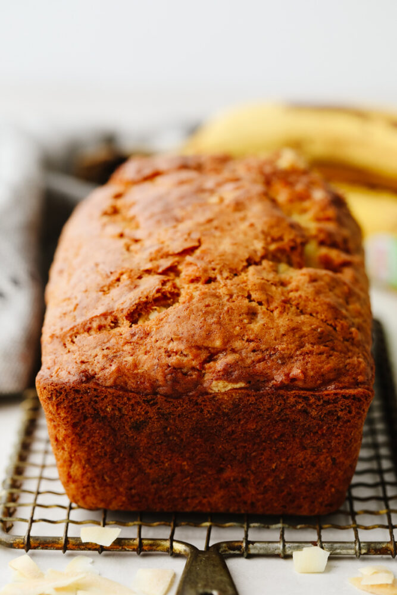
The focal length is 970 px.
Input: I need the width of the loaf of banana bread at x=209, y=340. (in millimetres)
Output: About 120 millimetres.
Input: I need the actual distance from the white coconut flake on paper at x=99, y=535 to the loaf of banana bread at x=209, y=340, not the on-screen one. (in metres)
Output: About 0.081 metres.
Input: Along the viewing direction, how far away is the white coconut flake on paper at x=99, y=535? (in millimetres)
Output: About 349 millimetres.
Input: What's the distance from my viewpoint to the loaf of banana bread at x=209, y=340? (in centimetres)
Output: About 34.3 centimetres.
